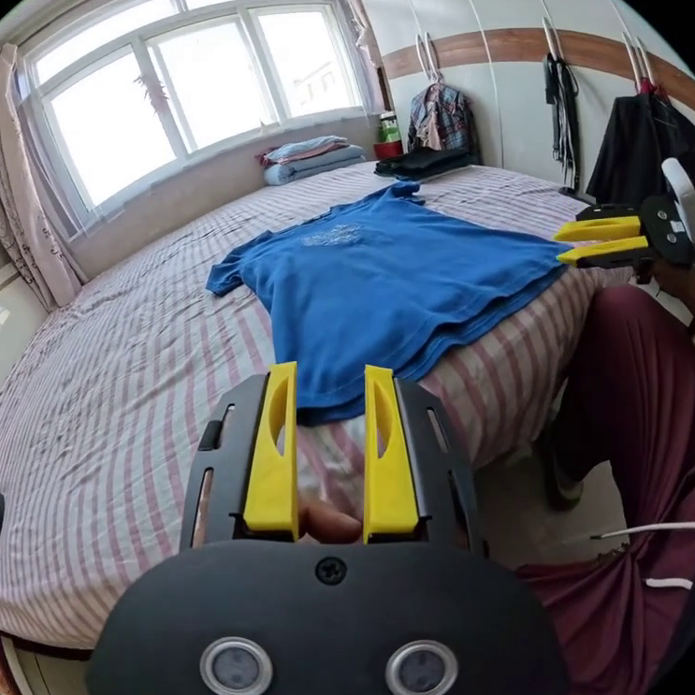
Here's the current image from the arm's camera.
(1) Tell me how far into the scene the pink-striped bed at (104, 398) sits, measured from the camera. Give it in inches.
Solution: The depth is 19.1 in.
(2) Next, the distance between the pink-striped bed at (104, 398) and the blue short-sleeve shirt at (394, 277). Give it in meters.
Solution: It's about 0.775 m.
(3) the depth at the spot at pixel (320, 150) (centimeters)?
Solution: Close to 197.3 cm.
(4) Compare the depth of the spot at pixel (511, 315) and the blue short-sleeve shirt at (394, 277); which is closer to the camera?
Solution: the spot at pixel (511, 315)
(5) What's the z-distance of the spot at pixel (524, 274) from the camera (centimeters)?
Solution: It's about 45.3 cm away.
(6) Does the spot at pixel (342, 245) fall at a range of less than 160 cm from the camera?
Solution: Yes
